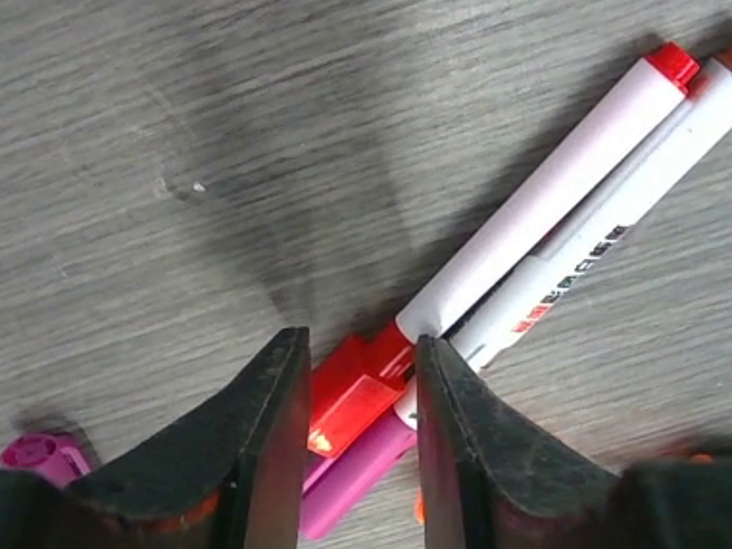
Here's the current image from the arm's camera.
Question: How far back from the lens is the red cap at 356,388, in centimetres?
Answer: 15.3

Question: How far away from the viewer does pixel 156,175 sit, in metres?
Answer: 0.134

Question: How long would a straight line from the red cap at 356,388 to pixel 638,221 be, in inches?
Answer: 2.6

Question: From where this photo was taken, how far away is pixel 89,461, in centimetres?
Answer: 17.3

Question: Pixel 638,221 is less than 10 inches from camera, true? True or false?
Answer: true

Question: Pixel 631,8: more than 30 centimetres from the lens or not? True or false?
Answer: false

